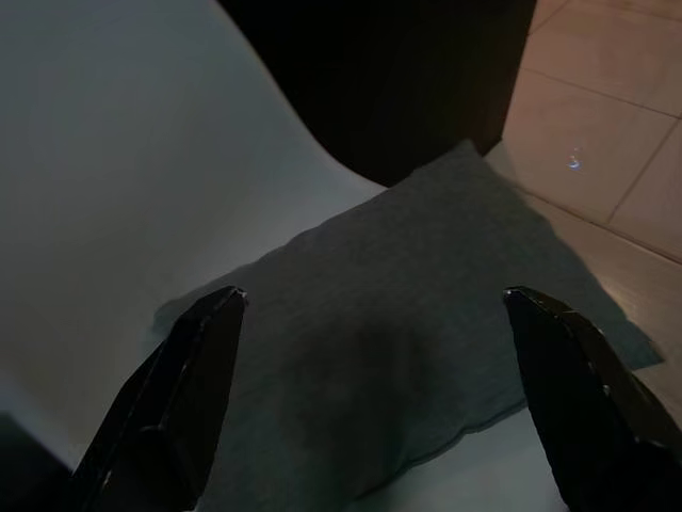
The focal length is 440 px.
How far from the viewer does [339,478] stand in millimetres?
335

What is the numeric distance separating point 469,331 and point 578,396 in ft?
0.96

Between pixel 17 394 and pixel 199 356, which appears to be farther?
pixel 17 394

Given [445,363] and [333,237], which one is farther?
[333,237]

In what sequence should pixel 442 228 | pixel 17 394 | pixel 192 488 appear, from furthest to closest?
pixel 442 228
pixel 17 394
pixel 192 488

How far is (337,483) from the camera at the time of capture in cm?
33.4

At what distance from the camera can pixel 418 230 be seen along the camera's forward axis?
416 mm

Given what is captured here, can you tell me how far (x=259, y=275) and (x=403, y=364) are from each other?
0.535ft

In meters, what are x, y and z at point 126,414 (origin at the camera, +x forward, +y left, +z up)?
(0.070, 0.035, -0.026)

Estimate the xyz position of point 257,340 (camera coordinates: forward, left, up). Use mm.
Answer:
(377, 75, -75)

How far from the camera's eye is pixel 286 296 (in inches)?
15.74

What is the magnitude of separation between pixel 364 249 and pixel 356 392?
0.13 metres

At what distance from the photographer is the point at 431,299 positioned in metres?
0.37

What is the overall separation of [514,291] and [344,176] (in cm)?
44.8

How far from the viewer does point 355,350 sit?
361 millimetres

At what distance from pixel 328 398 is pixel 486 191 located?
0.840 feet

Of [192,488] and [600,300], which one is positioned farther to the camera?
[600,300]

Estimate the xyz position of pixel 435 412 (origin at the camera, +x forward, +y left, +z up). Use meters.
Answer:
(0.350, -0.073, -0.127)

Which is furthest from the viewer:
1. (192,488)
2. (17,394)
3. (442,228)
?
(442,228)

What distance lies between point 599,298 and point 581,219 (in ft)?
2.53

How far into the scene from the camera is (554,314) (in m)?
0.09

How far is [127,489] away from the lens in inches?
2.57

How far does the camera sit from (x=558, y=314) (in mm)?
90
